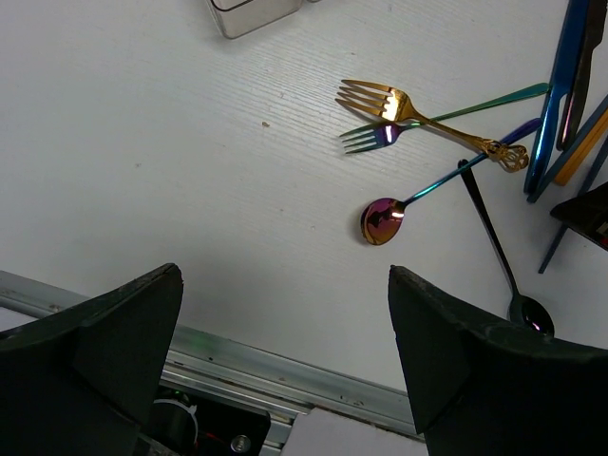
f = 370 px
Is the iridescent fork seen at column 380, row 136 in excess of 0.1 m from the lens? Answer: yes
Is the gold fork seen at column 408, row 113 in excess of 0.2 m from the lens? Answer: yes
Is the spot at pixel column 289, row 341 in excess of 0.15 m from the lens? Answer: yes
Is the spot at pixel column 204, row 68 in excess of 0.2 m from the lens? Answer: yes
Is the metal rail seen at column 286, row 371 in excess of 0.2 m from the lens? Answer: yes
